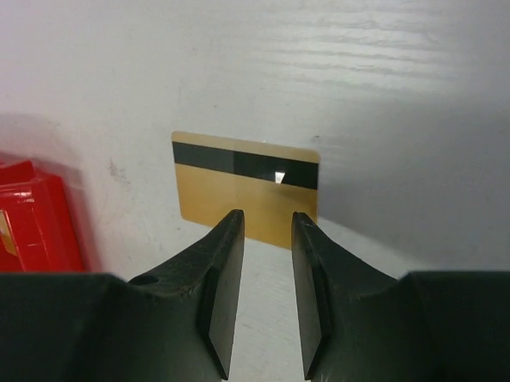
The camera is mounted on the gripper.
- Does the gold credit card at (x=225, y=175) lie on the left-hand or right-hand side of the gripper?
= left
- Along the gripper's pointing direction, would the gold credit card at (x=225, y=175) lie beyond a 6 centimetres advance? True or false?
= false
